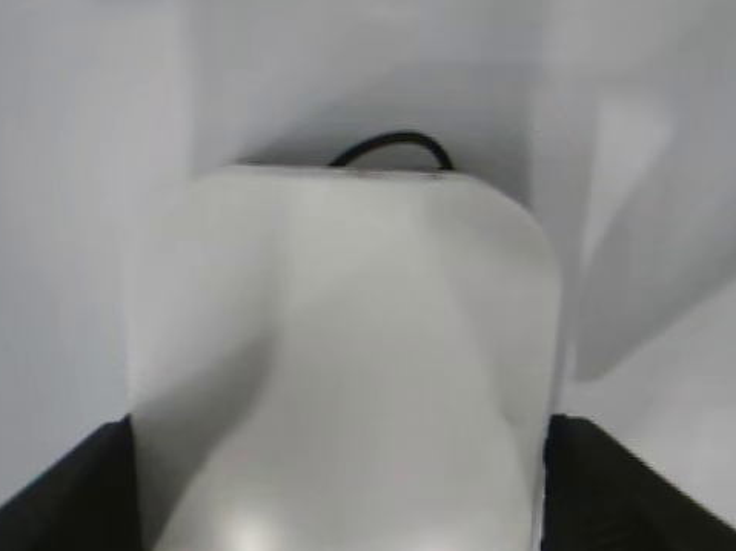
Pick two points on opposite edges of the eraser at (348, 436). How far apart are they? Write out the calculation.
True size ≈ 6.0 cm
Endpoints: (135, 436), (543, 436)
Apparent size = 543 - 135 = 408 px
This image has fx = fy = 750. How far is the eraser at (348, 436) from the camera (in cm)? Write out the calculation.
Distance = focal length * true size / apparent size = 750 * 6.0 / 408 = 11.0 cm
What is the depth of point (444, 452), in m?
0.111
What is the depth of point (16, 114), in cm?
13.3
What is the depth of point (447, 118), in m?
0.129
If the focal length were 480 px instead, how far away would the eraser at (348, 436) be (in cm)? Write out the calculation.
Distance = focal length * true size / apparent size = 480 * 6.0 / 408 = 7.1 cm
